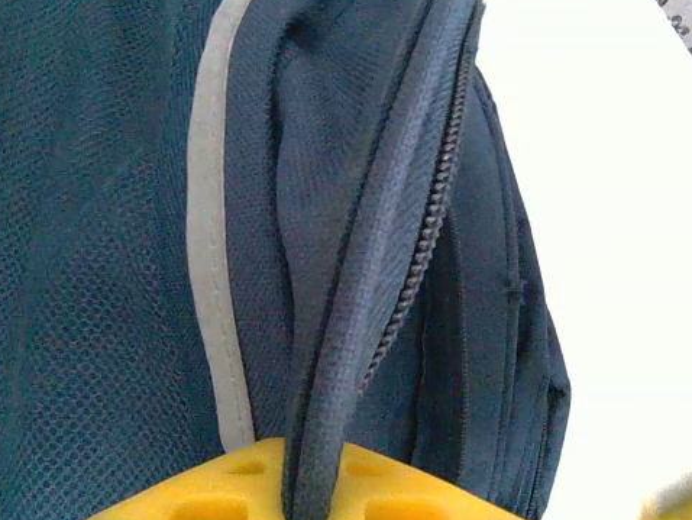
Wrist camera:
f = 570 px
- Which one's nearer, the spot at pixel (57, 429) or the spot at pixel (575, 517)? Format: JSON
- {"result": "spot at pixel (57, 429)"}
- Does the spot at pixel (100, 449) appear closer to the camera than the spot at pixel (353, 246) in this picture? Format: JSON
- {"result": false}
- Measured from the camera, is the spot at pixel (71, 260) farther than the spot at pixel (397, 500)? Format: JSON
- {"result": true}
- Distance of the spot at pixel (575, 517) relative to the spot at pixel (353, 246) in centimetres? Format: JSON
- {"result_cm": 31.2}
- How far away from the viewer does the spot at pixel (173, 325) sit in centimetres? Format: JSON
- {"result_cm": 13.3}
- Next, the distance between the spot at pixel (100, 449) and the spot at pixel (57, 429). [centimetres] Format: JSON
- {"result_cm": 1.1}
